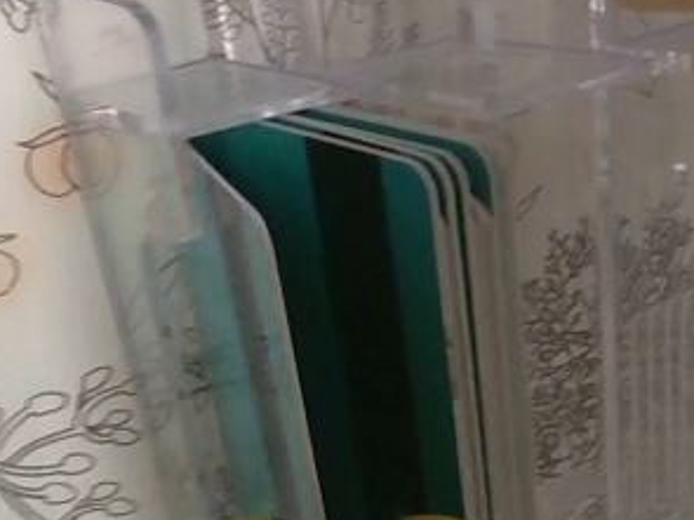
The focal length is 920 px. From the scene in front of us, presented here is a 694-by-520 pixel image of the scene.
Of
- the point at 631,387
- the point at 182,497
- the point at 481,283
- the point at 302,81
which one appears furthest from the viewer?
the point at 631,387

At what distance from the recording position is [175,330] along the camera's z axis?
137 mm

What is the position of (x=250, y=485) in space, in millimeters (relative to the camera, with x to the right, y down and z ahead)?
(-13, 31, 129)

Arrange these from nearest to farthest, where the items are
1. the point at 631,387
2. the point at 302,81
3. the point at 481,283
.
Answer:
the point at 481,283, the point at 302,81, the point at 631,387

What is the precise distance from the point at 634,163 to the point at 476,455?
0.312 feet

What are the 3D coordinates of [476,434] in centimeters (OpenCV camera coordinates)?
(1.3, 1.7, 9.3)

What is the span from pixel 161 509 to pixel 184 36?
0.242ft

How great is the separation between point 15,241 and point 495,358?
0.222 ft

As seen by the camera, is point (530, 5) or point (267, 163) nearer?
point (267, 163)

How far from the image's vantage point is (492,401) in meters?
0.092

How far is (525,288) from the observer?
16.8 cm

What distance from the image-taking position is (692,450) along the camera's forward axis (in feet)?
0.683

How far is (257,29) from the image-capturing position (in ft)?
0.420

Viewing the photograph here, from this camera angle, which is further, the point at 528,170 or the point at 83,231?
the point at 528,170

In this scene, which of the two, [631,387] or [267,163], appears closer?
[267,163]

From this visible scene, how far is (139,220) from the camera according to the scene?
12.8 centimetres

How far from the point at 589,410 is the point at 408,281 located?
0.111 metres

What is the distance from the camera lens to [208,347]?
0.129m

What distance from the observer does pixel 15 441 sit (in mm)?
131

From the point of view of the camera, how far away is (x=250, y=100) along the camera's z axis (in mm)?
113

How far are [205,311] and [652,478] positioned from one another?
4.87 inches

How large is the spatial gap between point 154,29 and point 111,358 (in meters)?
0.048

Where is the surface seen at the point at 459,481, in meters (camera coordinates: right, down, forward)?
(0.011, 0.022, 0.094)
